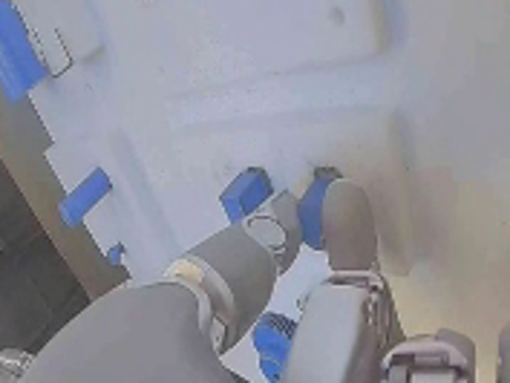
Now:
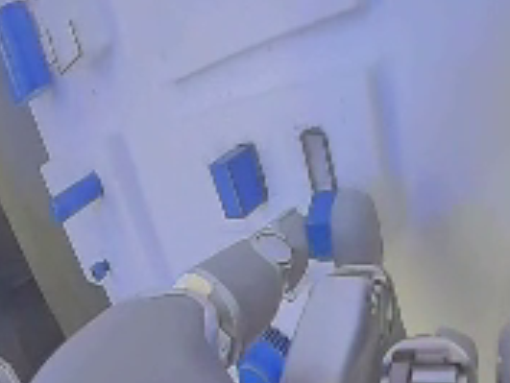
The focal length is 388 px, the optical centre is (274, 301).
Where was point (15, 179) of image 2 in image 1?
[22, 155]
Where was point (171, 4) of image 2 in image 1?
[163, 18]
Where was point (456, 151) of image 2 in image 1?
[479, 201]
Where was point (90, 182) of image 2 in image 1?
[98, 178]
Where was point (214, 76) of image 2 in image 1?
[218, 91]
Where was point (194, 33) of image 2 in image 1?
[192, 52]
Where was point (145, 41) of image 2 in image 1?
[140, 49]
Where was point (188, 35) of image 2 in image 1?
[186, 54]
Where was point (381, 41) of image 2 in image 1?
[401, 83]
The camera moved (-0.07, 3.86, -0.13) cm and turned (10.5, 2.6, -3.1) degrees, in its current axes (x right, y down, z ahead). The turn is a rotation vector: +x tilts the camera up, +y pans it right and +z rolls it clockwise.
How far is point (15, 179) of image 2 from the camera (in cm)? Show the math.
In image 1: (22, 155)
Lens distortion: too large to triangulate
Depth by eye ~ 46.5 cm
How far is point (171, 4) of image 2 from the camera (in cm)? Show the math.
In image 1: (163, 18)
Lens distortion: too large to triangulate
Depth by eye ~ 14.8 cm
